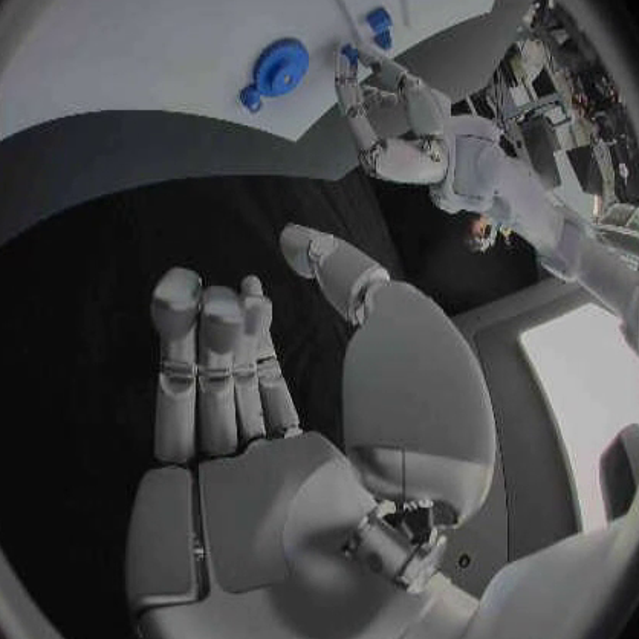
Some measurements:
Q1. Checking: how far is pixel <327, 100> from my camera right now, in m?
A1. 0.251

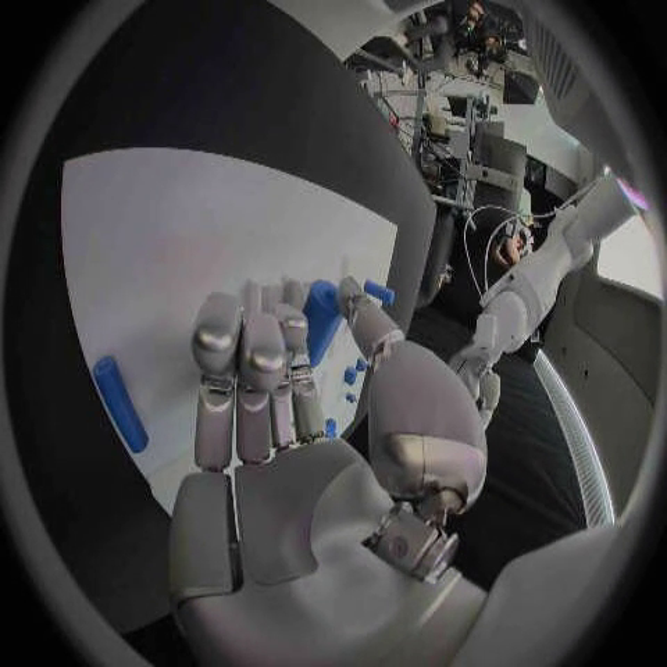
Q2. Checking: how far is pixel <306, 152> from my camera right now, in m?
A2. 0.122

